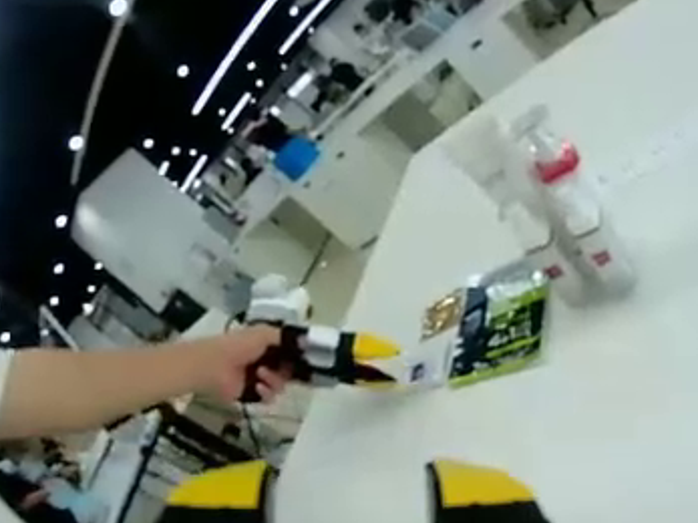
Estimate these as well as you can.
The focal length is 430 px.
If I'm looking through this camera, how far away is the spot at pixel (x=664, y=266) (centimeters)?
29 centimetres
distance from the spot at pixel (x=511, y=171) to the spot at pixel (x=526, y=153) (centimeters)?
2 centimetres
is the spot at pixel (x=556, y=9) behind the spot at pixel (x=526, y=153) depth-wise
yes
